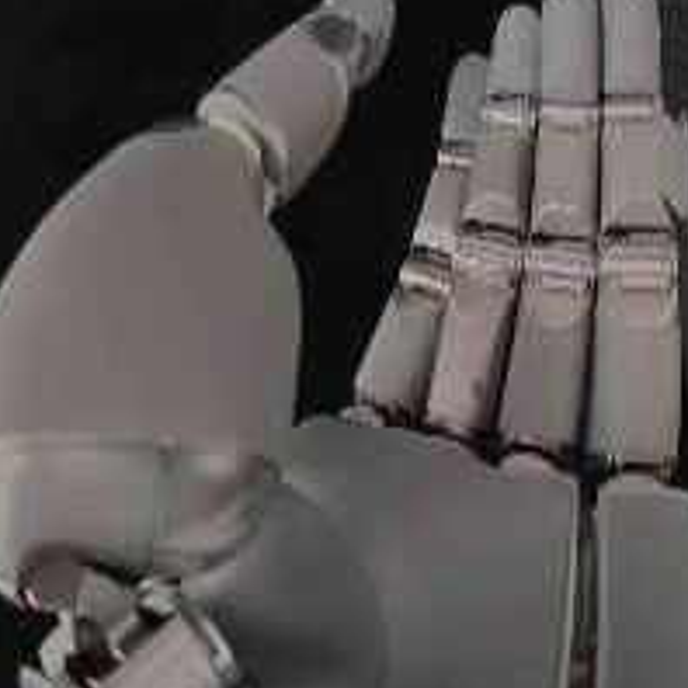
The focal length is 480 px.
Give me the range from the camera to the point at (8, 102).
68.5 cm
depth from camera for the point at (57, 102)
67.0 cm
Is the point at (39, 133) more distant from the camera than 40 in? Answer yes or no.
no
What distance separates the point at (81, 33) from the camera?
67.5 cm
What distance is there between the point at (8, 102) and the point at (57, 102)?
12.9 cm
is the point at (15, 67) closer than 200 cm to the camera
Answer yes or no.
yes
